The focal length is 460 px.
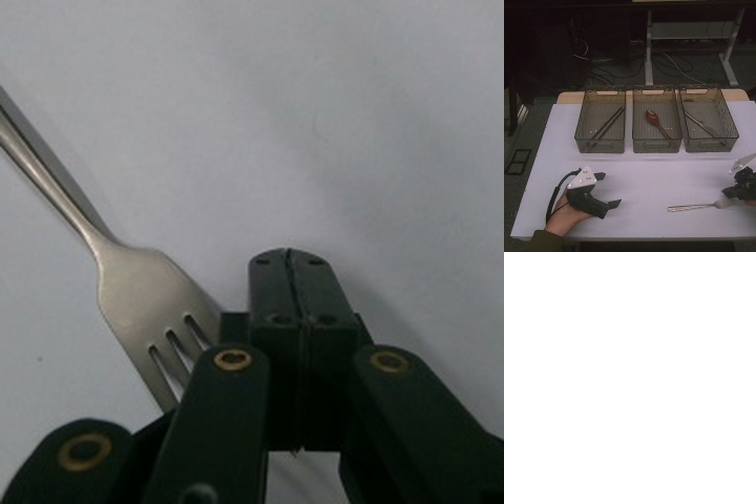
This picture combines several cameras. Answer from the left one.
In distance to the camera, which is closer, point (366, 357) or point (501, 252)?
point (366, 357)

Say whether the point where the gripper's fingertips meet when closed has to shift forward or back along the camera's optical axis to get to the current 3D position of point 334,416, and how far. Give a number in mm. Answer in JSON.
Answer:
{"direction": "back", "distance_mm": 36}

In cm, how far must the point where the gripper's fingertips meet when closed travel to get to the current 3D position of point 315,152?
3.6

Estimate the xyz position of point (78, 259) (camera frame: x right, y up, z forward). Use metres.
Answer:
(-0.046, -0.002, 0.120)

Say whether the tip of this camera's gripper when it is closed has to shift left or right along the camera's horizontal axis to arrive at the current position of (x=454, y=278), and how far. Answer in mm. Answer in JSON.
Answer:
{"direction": "right", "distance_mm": 44}

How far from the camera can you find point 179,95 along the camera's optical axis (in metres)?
0.126

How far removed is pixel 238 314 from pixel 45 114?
0.280ft

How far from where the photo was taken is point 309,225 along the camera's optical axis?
0.118 m

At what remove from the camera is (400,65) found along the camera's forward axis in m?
0.123

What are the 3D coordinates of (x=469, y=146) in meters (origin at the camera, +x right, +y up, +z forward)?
(0.056, 0.027, 0.119)

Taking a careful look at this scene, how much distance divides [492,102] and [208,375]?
0.104 m

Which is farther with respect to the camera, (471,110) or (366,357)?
(471,110)

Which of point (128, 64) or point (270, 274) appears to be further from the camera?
point (128, 64)

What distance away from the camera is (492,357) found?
4.35 inches

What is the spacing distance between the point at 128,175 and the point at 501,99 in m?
0.100

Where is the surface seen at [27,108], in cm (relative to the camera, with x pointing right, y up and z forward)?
(-6.4, 4.1, 12.8)

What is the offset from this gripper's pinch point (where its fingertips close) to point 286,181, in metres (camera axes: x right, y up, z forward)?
(0.004, 0.025, 0.008)

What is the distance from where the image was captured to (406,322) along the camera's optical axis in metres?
0.113

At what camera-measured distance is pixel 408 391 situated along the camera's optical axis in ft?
0.208

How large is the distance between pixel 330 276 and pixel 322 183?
0.126ft

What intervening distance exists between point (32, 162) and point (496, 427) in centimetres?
13.5

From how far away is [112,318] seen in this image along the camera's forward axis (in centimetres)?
11.7

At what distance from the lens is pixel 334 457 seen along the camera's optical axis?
0.089 meters

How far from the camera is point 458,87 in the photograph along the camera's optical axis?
121 mm

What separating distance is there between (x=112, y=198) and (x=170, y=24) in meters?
0.053
